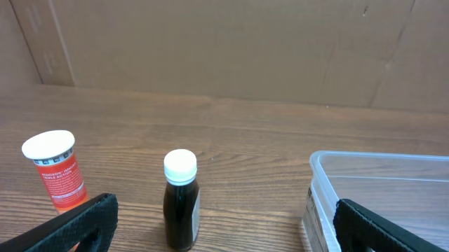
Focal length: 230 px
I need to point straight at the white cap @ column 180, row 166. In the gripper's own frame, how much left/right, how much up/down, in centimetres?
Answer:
Go 3.8 cm to the left and 4.6 cm down.
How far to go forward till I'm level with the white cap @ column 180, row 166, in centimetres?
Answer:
About 9.1 cm.
